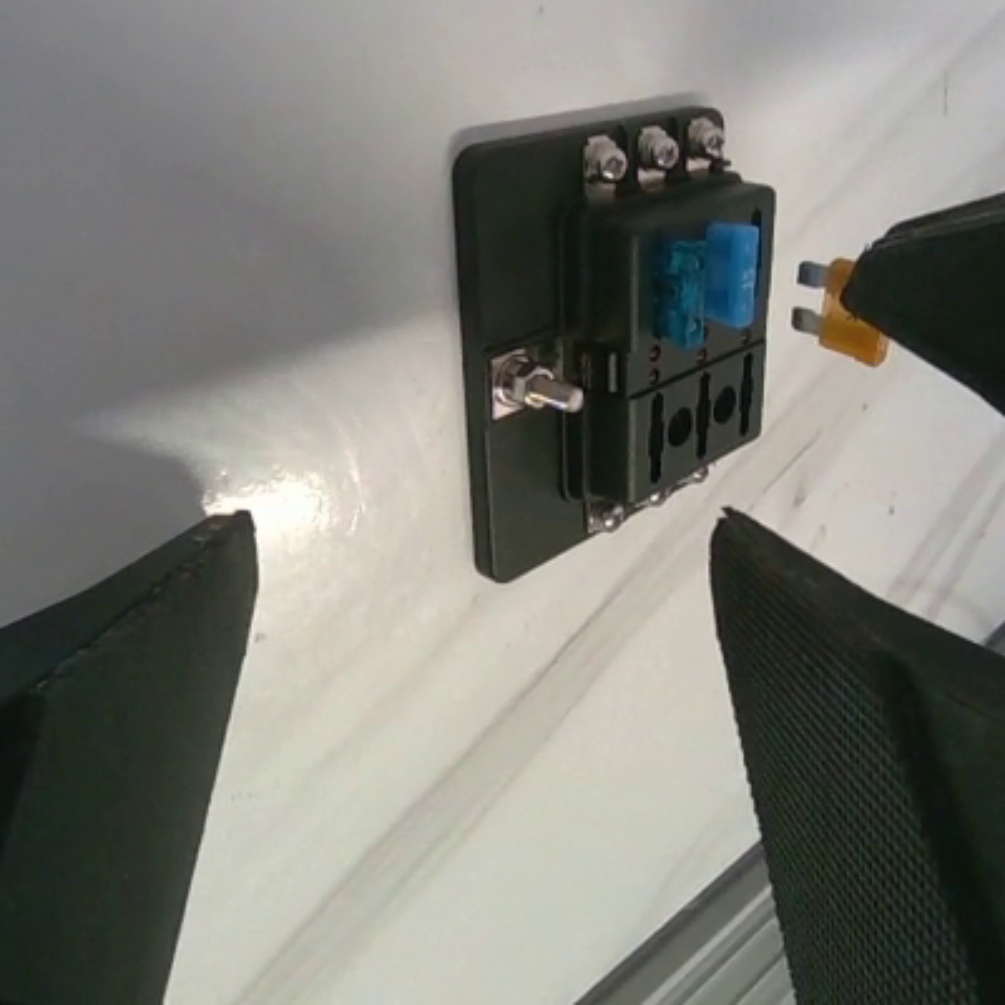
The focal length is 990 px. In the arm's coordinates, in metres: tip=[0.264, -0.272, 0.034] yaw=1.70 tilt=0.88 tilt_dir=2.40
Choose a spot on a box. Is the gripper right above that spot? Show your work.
Box: pixel (621, 365)
Where the gripper would land: (345, 473)
Gap right in the image ~ 0.049 m
Gap up in the image ~ 0.013 m
Image right, in the arm's axes = (cos(yaw), sin(yaw)) = (cos(1.70), sin(1.70)) = (-0.129, 0.992)
Image up, in the arm's axes = (-sin(yaw), cos(yaw)) = (-0.992, -0.129)
Move = gap right * image right + gap up * image up = 0.049 * (-0.129, 0.992) + 0.013 * (-0.992, -0.129) = (-0.019, 0.047) m
New position = tip + move = (0.264, -0.272) + (-0.019, 0.047) = (0.245, -0.225) m
Distance to move = sqrt((-0.019)**2 + 0.047**2) = 0.051 m
Lined up (within 0.02 m)? 0.051 >= 0.02, so no
